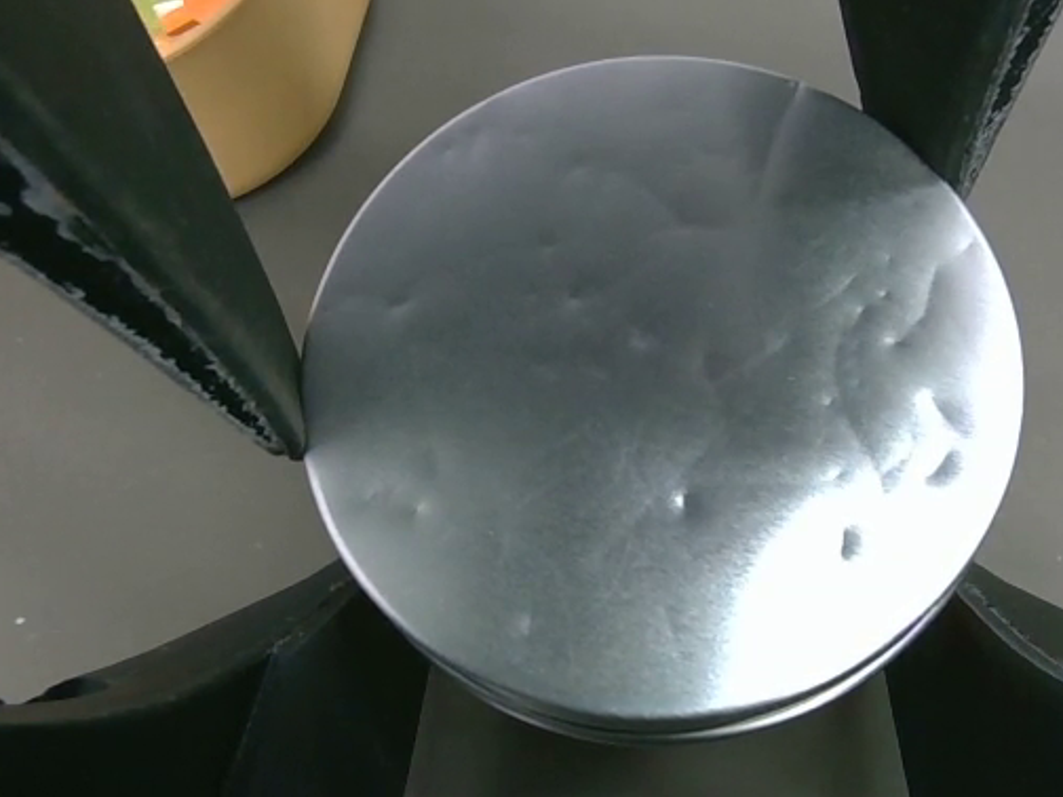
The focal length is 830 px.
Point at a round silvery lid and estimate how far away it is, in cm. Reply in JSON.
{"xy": [665, 372], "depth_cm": 8.9}
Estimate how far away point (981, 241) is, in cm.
9.4
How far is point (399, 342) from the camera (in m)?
0.092
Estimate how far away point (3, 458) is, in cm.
16.0
